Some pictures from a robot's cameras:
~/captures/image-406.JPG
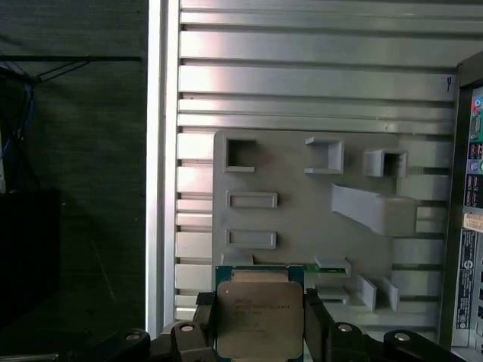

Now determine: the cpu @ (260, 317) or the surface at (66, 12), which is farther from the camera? the surface at (66, 12)
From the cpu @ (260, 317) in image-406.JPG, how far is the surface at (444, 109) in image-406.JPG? 350 millimeters
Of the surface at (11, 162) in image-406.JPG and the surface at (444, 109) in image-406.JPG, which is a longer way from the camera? the surface at (11, 162) in image-406.JPG
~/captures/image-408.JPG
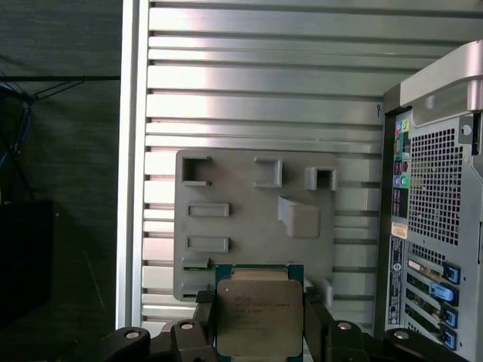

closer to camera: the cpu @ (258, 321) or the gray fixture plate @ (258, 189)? the cpu
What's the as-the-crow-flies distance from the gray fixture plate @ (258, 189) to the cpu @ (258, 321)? 271 millimeters
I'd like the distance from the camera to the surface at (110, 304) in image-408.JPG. 1261 millimeters
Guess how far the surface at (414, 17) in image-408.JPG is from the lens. 416 millimeters
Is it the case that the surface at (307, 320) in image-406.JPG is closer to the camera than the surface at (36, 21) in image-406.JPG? yes
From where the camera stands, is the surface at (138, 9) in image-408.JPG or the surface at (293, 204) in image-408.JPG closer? the surface at (293, 204) in image-408.JPG
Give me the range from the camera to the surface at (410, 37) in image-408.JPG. 416 millimeters
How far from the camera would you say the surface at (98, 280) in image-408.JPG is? 1262 millimeters
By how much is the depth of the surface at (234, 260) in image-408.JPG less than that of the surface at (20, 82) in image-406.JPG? 650 millimeters
